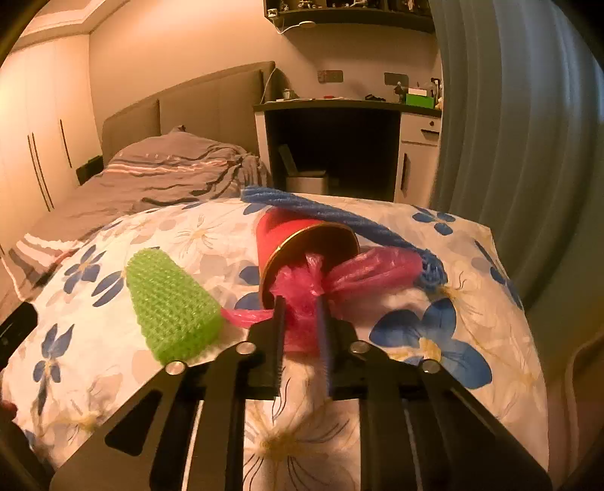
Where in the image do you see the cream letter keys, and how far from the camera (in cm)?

Cream letter keys not found

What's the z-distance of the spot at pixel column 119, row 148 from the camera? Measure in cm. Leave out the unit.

147.5

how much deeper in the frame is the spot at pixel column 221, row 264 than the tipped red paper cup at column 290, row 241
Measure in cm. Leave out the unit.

8.6

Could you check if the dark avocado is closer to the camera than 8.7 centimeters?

Not in this picture

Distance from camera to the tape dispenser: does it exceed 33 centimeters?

No tape dispenser in view

